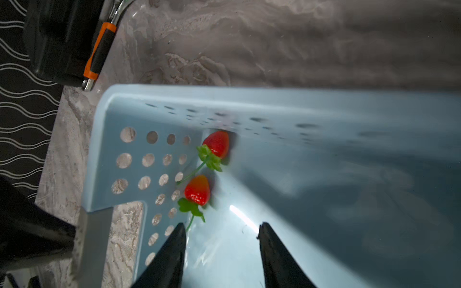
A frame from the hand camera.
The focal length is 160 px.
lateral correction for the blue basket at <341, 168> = right
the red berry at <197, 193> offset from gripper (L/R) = left by 2.3 cm
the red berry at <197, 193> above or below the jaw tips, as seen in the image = above
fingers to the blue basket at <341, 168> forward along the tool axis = 2.0 cm
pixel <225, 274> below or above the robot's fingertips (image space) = below
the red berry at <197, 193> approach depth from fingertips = 3.9 cm
